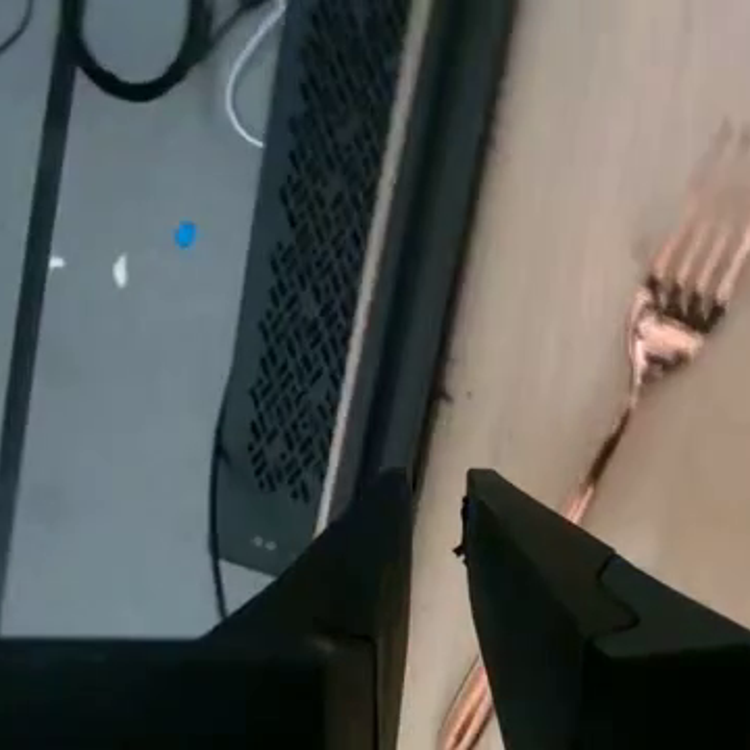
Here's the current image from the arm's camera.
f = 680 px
Report the distance the fork lies ahead of the fingertips along the gripper's heading. Answer: 2.7 inches.
what in-plane offset gets the end effector aligned with the fork in the wrist cam view Answer: 2.6 inches right; 0.8 inches up.
